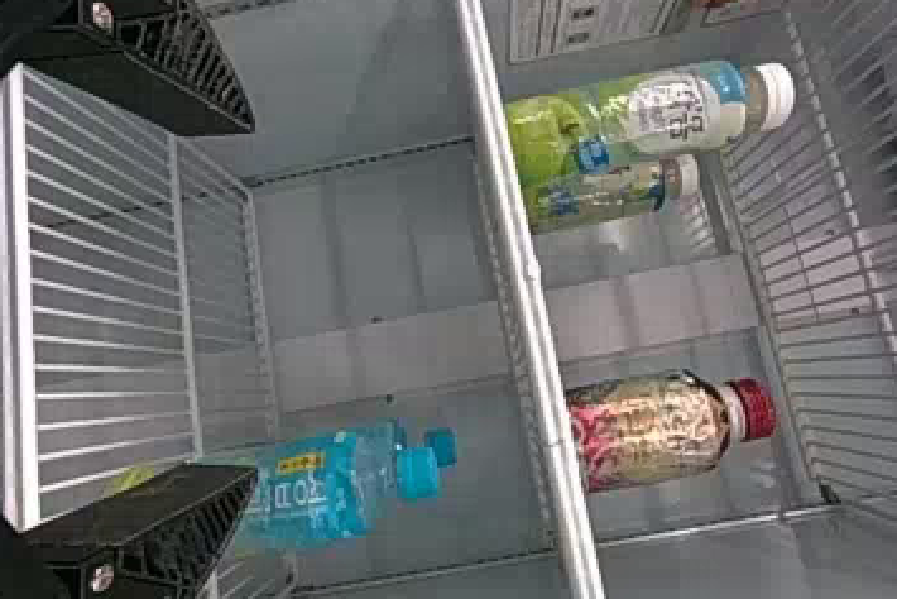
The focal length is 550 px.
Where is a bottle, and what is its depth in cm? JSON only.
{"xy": [658, 423], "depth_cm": 32.2}
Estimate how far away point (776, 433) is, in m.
0.584
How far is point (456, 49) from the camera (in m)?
0.472
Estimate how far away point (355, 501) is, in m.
0.319
